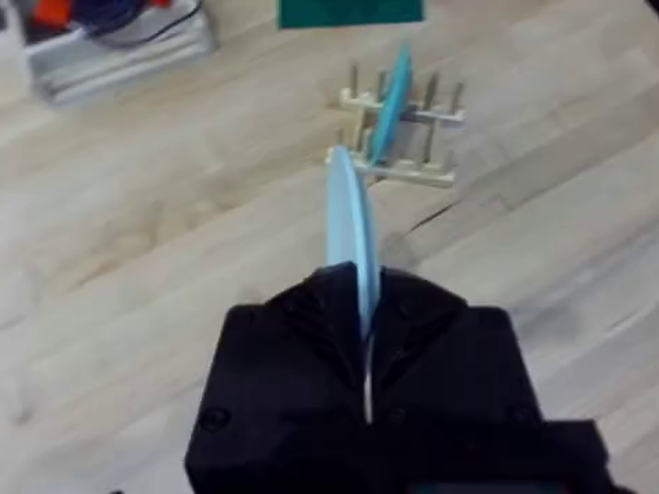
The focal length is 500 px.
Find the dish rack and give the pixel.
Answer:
[400,131]

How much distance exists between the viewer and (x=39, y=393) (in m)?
0.462

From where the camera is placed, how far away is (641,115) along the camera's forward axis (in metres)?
0.498

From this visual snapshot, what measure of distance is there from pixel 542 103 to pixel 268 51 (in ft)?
0.976

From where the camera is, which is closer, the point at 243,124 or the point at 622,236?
the point at 622,236

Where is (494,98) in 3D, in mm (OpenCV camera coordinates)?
(174, -157, 515)

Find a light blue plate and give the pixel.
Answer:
[349, 227]

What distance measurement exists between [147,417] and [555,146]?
1.521 feet

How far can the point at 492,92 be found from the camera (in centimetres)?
51.7

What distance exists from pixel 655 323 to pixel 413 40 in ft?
1.225

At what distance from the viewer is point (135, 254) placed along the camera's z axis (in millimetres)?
492

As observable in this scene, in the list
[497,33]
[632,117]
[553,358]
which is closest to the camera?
[553,358]

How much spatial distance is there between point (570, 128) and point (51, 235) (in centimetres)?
52.7

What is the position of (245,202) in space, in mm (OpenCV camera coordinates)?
(-82, -44, 500)

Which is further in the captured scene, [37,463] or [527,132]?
[527,132]

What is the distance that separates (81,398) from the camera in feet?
1.504

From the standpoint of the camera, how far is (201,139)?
0.522 metres

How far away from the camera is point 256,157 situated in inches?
20.18

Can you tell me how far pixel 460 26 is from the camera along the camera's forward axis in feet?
1.777
